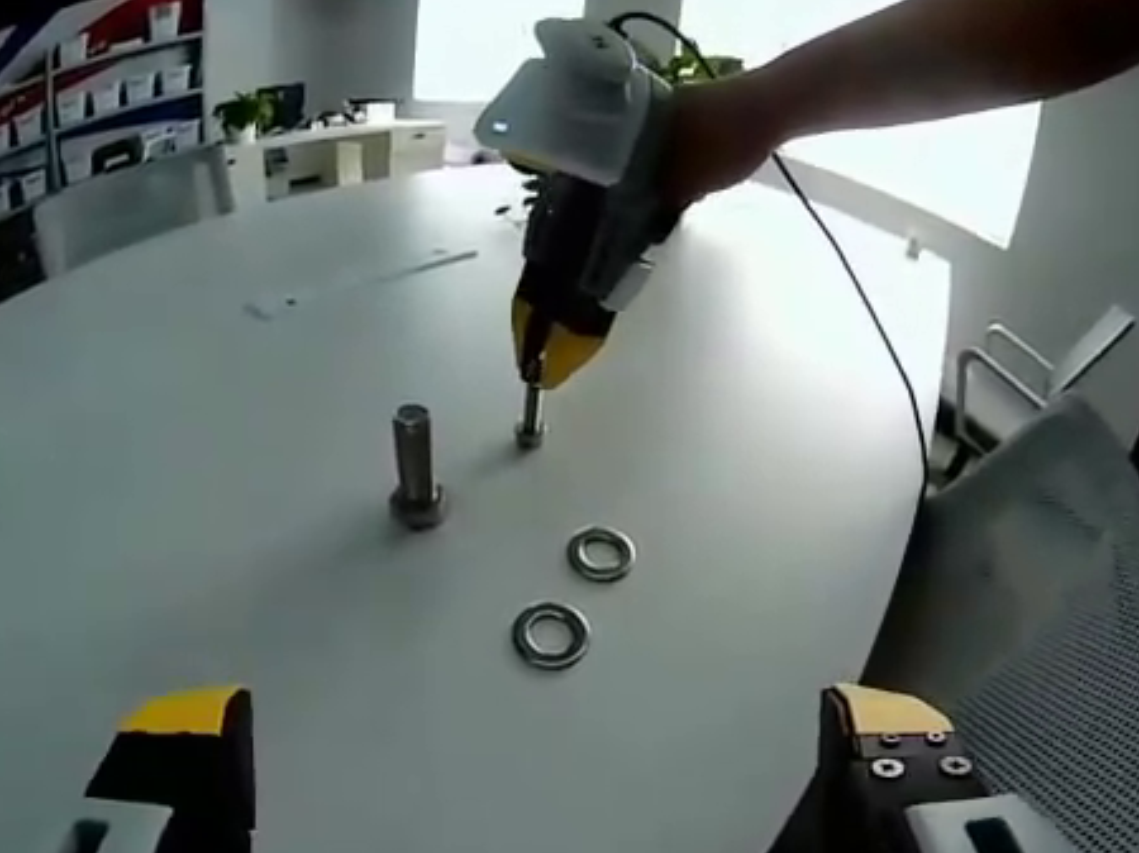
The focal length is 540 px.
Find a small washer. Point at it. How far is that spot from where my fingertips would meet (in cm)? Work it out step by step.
Where the fingertips would meet: pixel (532, 715), depth ≈ 11.6 cm
Small washer: pixel (545, 611), depth ≈ 25.1 cm
Forward = object depth − fingertip depth = 25.1 − 11.6 = 13.5 cm
Right of the fingertips ≈ 1.0 cm
Down from the fingertips ≈ 1.2 cm
Distance = √(forward² + right² + down²) = √(13.5² + 1.0² + 1.2²) = 13.6 cm
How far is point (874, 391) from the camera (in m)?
0.456
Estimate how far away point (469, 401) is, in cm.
38.9
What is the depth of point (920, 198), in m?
1.839
